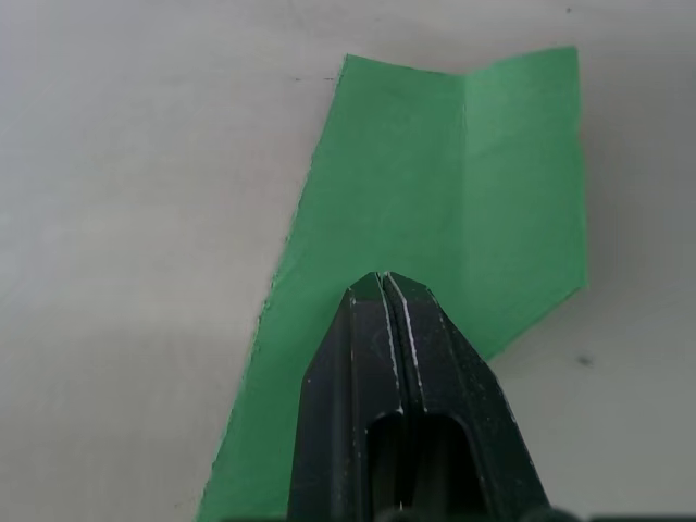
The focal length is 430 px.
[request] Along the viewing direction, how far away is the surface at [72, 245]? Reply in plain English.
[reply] Along the camera's viewing axis, the surface at [72, 245] is 4.5 inches out.
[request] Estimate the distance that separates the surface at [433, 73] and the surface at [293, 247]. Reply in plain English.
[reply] From the surface at [433, 73] to the surface at [293, 247] it is 3.1 inches.
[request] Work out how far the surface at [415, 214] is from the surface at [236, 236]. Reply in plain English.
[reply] In the real scene, the surface at [415, 214] and the surface at [236, 236] are separated by 1.9 inches, point to point.
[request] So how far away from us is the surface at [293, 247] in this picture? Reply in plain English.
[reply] The surface at [293, 247] has a depth from the camera of 4.3 inches.
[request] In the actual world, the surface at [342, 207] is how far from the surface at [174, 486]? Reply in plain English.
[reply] The distance separating the surface at [342, 207] and the surface at [174, 486] is roughly 3.0 inches.
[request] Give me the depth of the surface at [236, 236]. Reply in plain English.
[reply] Seen from the camera, the surface at [236, 236] lies at a depth of 4.5 inches.
